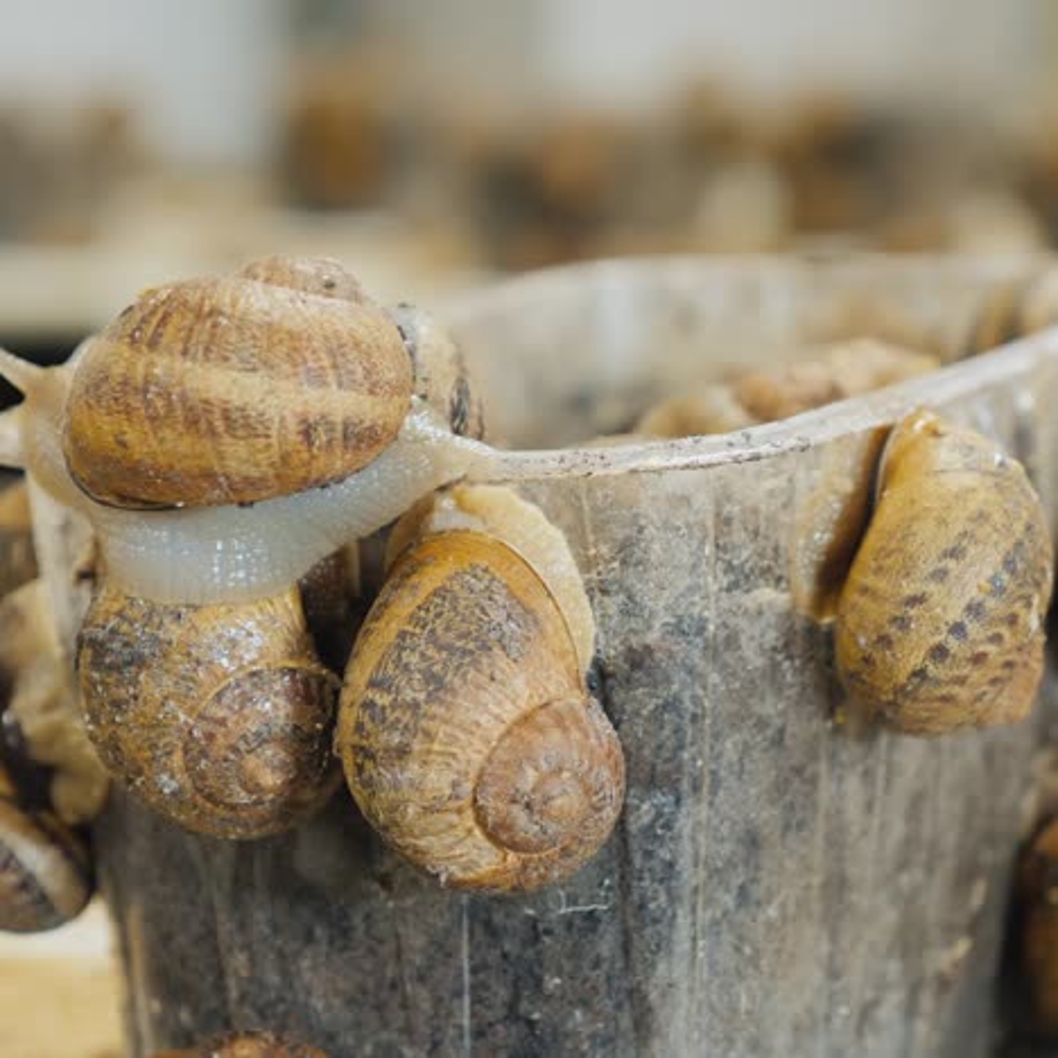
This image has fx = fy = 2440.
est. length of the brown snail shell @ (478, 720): 3.4 centimeters.
